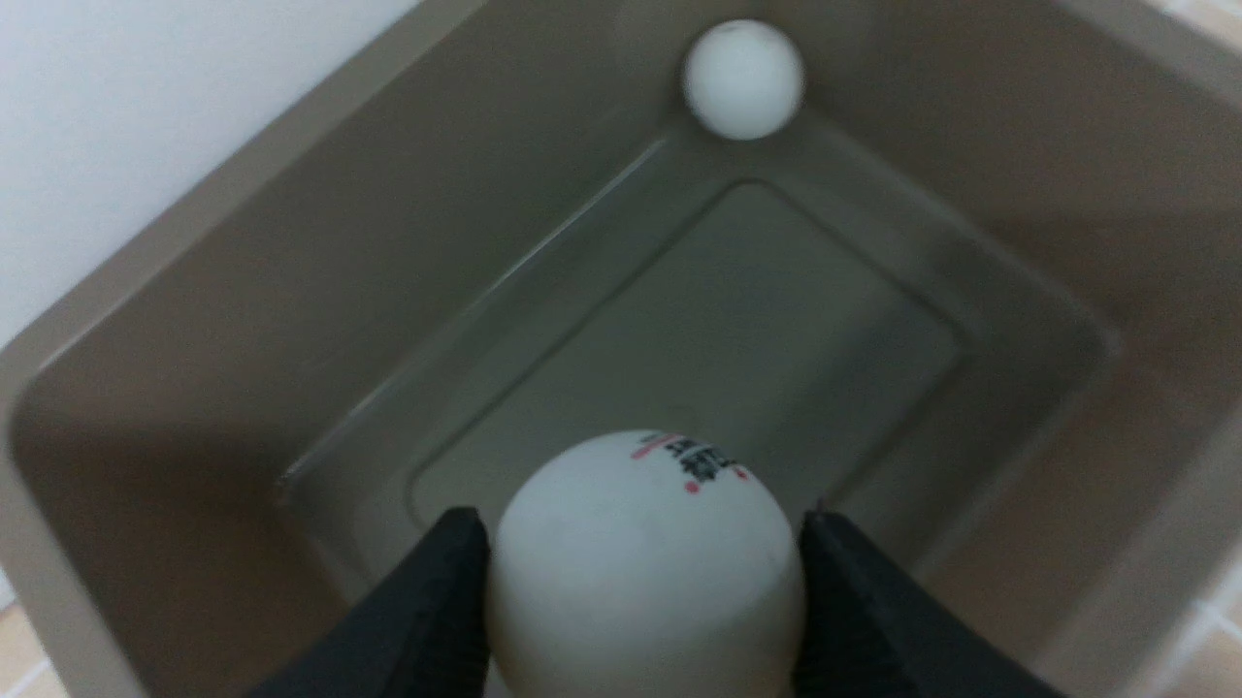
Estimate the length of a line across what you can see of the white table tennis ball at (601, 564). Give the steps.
Actual span ≈ 3.7 cm
Opposite edges: (491, 564), (800, 564)
Span in the image = 800 - 491 = 309 px
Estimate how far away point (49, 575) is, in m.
0.198
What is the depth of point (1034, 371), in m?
0.280
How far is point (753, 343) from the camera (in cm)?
29.5
